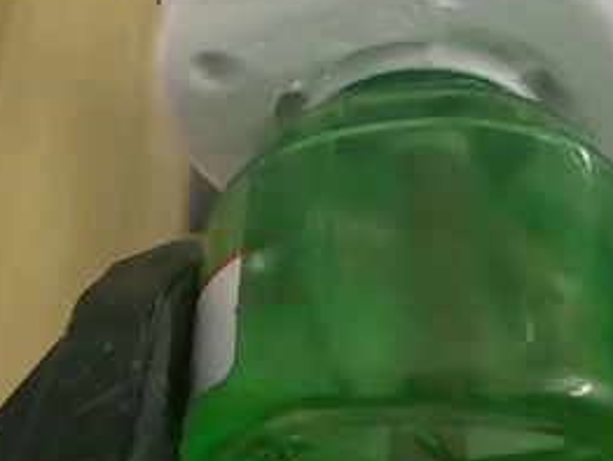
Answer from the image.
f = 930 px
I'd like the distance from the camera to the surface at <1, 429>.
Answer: Close to 66 millimetres.
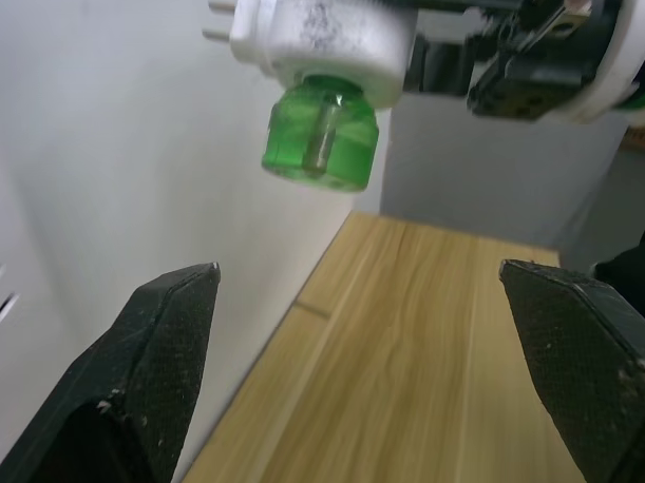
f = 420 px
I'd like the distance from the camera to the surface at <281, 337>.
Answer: Close to 428 millimetres.
